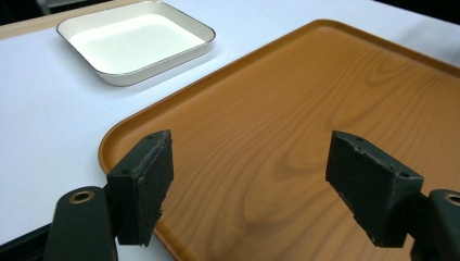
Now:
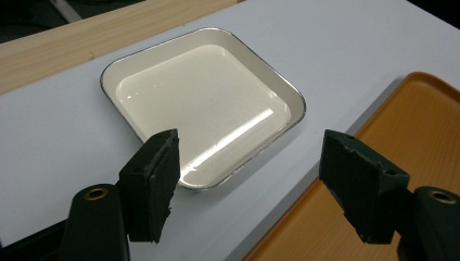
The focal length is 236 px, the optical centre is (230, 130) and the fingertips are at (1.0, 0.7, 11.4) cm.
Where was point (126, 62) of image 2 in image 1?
[78, 21]
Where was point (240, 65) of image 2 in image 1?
[171, 24]
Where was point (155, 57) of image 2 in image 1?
[104, 19]
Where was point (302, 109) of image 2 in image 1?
[212, 35]
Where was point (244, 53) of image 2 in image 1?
[174, 14]
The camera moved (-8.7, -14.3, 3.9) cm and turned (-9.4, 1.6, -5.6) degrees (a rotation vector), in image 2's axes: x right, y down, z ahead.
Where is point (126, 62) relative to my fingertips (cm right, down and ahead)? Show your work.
Match in image 1: (78, 21)
Lens distortion: small
Without the rotation = (78, 21) rotated by (9.4, -1.6, 5.6) degrees = (67, -50)
Disparity in y = -50 - 62 = -112 px
Pixels from centre = -50 - 130 = -180 px
Depth = (focal length × move down - pixels from centre × move ahead) / disparity = (236 × (-14.3) - (-180) × 3.9) / (-112) = (-3374.8 - (-702)) / (-112) = -2672.8 / (-112) = 23.9 cm
Right of the camera = (x - centre x) × depth / focal length = (126 - 230) × 23.9 / 236 = -10.5 cm
Down from the camera = (y - centre y) × depth / focal length = (62 - 130) × 23.9 / 236 = -6.9 cm
From the fingertips = (right, down, depth) - fingertips = (-10.5, -6.9, 23.9) - (1.0, 0.7, 11.4) = (-11.5, -7.6, 12.5) cm
Is that point where the fingertips would close? no
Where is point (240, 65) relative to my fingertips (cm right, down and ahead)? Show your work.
Match in image 1: (171, 24)
Lens distortion: small
Without the rotation = (171, 24) rotated by (9.4, -1.6, 5.6) degrees = (172, -34)
Disparity in y = -34 - 65 = -99 px
Pixels from centre = -34 - 130 = -164 px
Depth = (focal length × move down - pixels from centre × move ahead) / disparity = (236 × (-14.3) - (-164) × 3.9) / (-99) = (-3374.8 - (-639.6)) / (-99) = -2735.2 / (-99) = 27.6 cm
Right of the camera = (x - centre x) × depth / focal length = (240 - 230) × 27.6 / 236 = 1.2 cm
Down from the camera = (y - centre y) × depth / focal length = (65 - 130) × 27.6 / 236 = -7.6 cm
From the fingertips = (right, down, depth) - fingertips = (1.2, -7.6, 27.6) - (1.0, 0.7, 11.4) = (0.2, -8.3, 16.2) cm
Is that point where the fingertips would close? no
